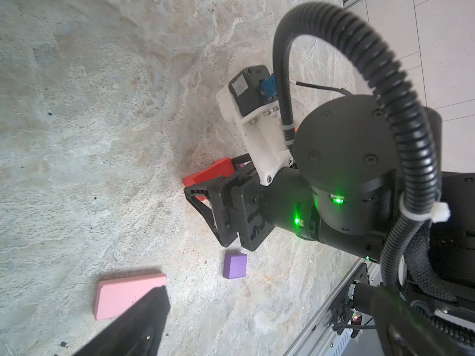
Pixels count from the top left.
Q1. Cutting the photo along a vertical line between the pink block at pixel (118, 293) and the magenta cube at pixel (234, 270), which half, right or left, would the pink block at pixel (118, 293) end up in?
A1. left

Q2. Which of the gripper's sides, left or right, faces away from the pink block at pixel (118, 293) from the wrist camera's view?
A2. right

